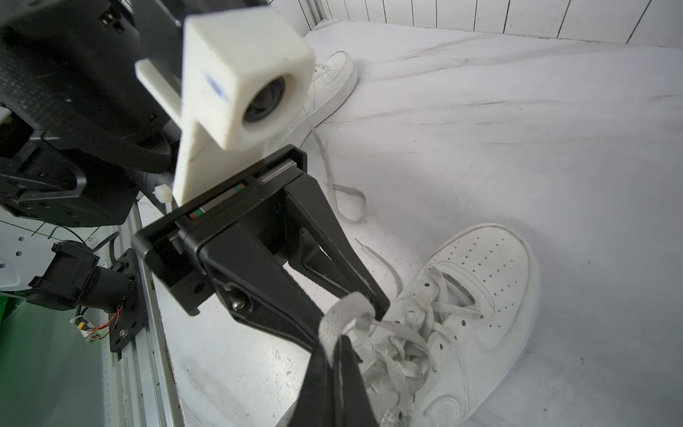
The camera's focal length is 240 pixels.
The point at (105,43) or the point at (501,73), which one's closer?
Answer:
the point at (105,43)
Of the two, the point at (313,368) and the point at (434,53), which one is farther back?
Answer:
the point at (434,53)
I'd like the distance from the camera to the point at (468,257).
Answer:
20.1 centimetres
